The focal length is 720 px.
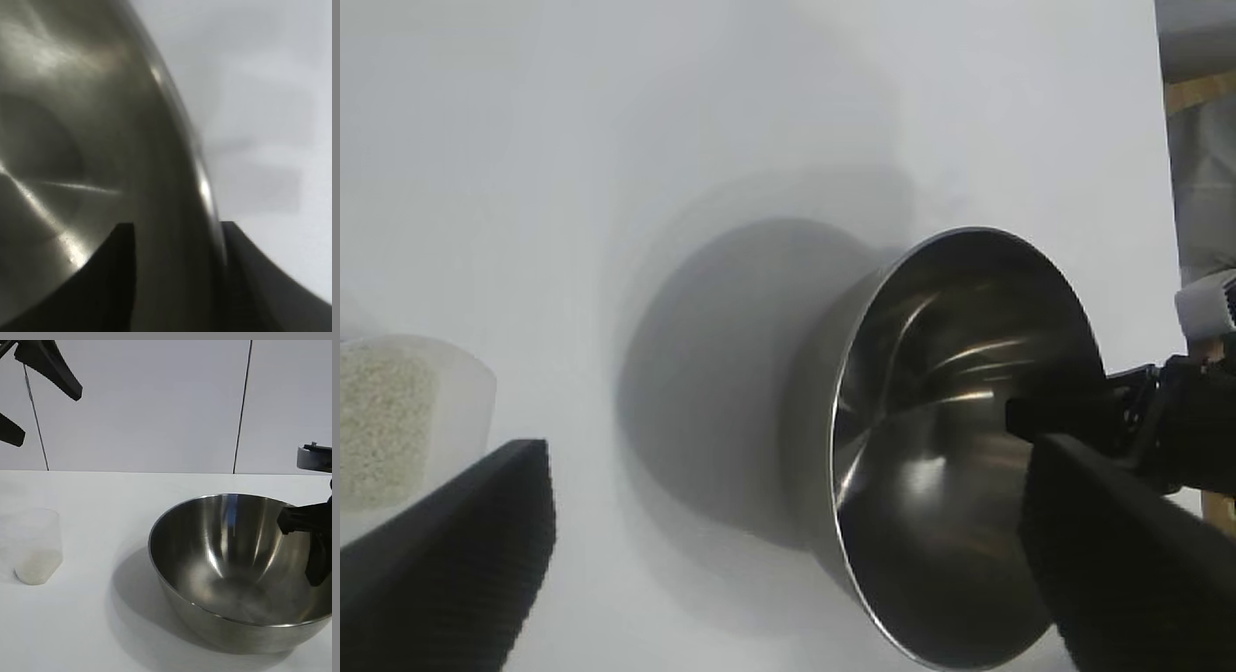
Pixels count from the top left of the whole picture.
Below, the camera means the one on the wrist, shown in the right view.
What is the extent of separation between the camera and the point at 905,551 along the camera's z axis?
39.0 centimetres

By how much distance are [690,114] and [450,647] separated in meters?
0.342

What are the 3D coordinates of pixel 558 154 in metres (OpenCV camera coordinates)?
(-0.114, -0.083, 0.348)

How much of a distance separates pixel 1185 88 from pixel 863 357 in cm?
89.2

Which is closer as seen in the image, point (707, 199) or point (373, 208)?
point (373, 208)

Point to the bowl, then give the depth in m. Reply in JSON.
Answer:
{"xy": [942, 421], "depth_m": 0.420}

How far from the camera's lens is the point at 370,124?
29.8cm

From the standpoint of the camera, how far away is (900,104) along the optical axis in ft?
1.522

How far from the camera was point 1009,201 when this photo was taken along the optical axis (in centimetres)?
50.8

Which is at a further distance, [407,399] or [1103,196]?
[1103,196]

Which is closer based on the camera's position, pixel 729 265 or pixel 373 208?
pixel 373 208

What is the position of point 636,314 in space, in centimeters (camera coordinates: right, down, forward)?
(-8.0, -0.6, 35.7)

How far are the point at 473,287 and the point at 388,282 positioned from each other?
1.29 inches

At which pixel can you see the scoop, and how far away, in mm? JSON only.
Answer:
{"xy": [397, 406], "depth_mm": 297}

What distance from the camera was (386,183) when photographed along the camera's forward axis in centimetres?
30.1

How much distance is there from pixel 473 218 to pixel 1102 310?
44.6 cm

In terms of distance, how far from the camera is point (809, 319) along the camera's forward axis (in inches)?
16.18

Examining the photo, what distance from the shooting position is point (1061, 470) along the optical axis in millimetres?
109

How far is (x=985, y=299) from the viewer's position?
1.257ft
